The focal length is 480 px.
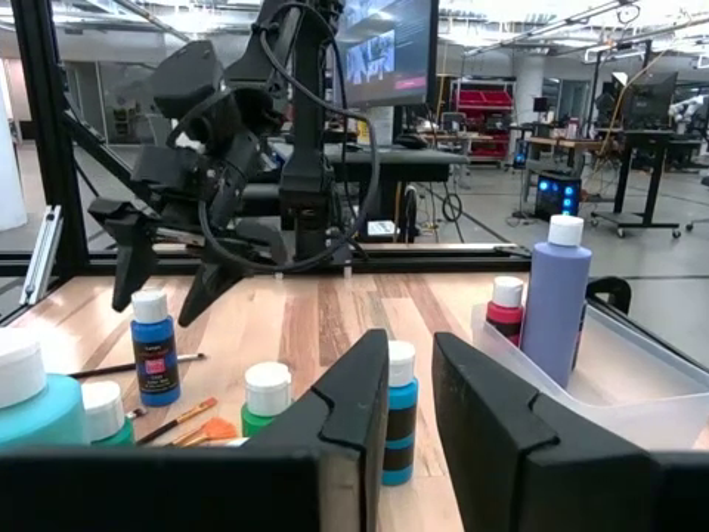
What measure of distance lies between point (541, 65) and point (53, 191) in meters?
5.346

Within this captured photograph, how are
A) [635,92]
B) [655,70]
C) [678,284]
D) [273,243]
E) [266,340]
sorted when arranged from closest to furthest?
[273,243]
[266,340]
[678,284]
[635,92]
[655,70]

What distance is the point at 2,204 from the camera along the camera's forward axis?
3351 millimetres

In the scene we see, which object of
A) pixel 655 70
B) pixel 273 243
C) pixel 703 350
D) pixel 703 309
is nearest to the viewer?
pixel 273 243

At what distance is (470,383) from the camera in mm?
78

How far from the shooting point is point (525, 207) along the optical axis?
4.784 m

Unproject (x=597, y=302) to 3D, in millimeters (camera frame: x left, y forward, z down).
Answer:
(-328, 637, 49)

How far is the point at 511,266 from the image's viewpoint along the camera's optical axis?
83.1cm

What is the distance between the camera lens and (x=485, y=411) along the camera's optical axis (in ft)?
0.231

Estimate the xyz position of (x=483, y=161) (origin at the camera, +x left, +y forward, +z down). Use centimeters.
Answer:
(-146.7, 540.0, -117.8)

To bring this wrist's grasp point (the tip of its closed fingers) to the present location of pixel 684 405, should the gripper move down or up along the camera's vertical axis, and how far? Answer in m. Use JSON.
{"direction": "down", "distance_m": 0.079}

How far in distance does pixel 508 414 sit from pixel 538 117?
5.671m

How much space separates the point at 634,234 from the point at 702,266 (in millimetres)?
944

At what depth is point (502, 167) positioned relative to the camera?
5403 millimetres

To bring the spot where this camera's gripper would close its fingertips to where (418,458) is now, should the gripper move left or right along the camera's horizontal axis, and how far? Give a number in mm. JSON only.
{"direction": "right", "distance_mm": 36}

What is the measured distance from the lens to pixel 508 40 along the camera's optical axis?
491.8 cm

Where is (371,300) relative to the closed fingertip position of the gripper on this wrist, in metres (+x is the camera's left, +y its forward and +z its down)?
(-0.011, 0.567, 0.030)

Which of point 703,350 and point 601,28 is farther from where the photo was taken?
point 601,28

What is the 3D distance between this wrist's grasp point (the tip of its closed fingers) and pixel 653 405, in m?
0.296

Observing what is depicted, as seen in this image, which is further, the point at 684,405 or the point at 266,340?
the point at 266,340

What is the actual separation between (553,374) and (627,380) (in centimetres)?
9.2

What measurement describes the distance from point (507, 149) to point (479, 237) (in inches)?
78.63

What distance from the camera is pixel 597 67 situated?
14.688ft

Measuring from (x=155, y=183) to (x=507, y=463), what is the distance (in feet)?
1.308

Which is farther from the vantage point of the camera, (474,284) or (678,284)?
(678,284)

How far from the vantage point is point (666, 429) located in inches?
12.81

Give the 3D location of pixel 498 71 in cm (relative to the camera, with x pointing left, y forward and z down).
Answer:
(-155.1, 511.1, -208.7)
